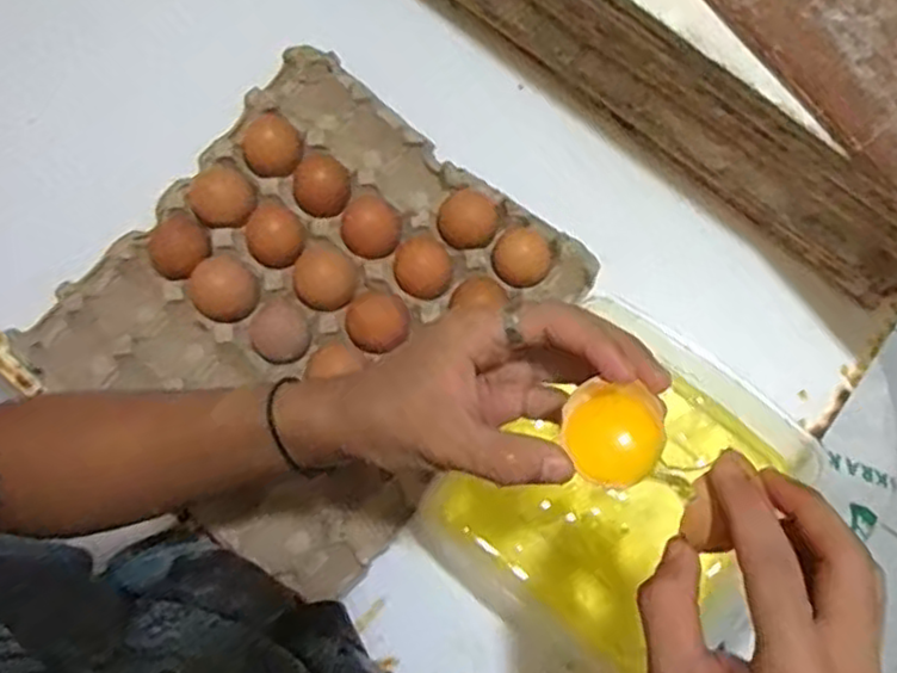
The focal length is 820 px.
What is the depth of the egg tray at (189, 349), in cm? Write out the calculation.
Edge pixels: (485, 180), (209, 533)
Real size ~ 32.5 cm
Size in the image = sqrt((485 - 209)**2 + (533 - 180)**2) = 448 px
Depth = focal length * real size / size in the image = 820 * 32.5 / 448 = 59.5 cm
